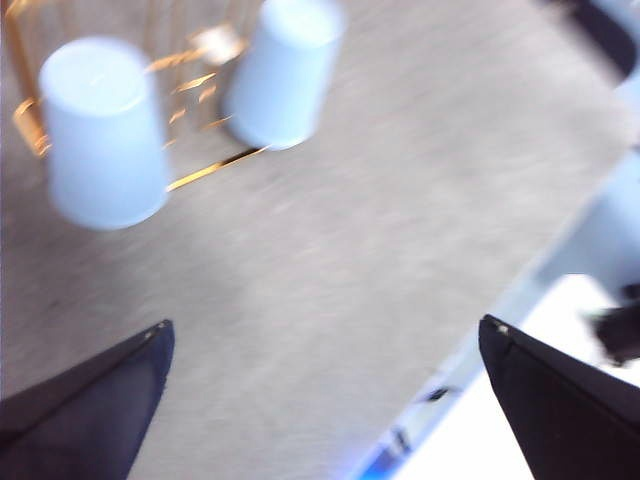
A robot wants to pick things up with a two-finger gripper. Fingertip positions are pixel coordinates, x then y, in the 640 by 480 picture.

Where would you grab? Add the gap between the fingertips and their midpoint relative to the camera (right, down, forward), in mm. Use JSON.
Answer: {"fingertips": [[22, 121], [174, 122]], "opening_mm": 87, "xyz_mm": [-143, -76, 290]}

